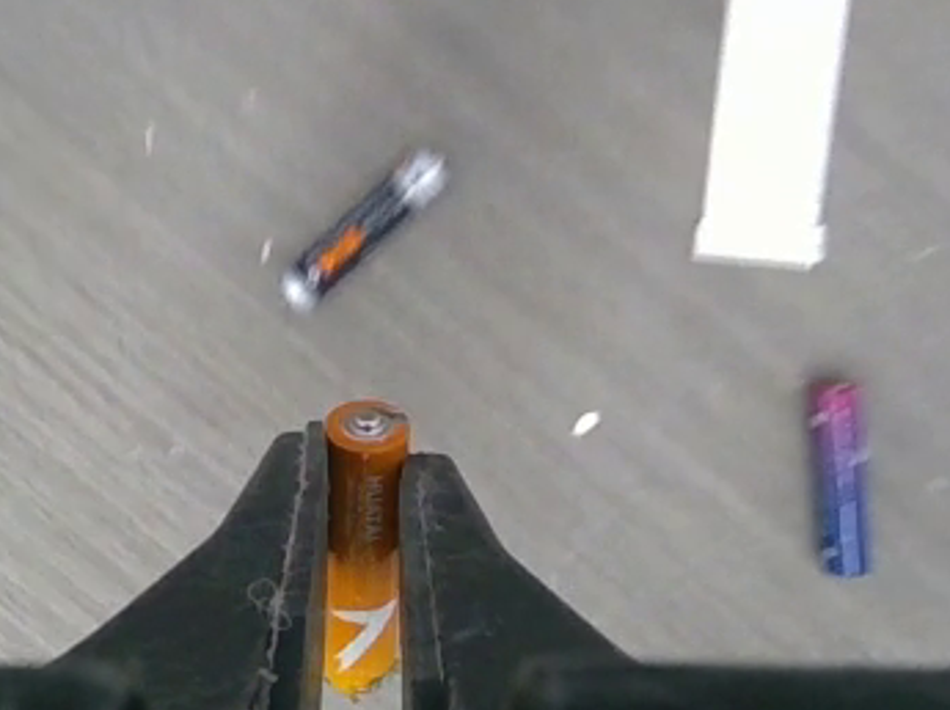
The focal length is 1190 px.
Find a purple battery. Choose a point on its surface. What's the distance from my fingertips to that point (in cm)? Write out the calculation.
Where the fingertips would meet: pixel (365, 475), depth ≈ 14.9 cm
Purple battery: pixel (841, 444), depth ≈ 26.0 cm
Forward = object depth - fingertip depth = 26.0 - 14.9 = 11.1 cm
Right of the fingertips ≈ 10.2 cm
Down from the fingertips ≈ 0.6 cm
Straight-line distance = √(forward² + right² + down²) = √(11.1² + 10.2² + 0.6²) = 15.1 cm
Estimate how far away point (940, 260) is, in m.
0.262
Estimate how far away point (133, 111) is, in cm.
25.6
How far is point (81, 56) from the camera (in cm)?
25.4
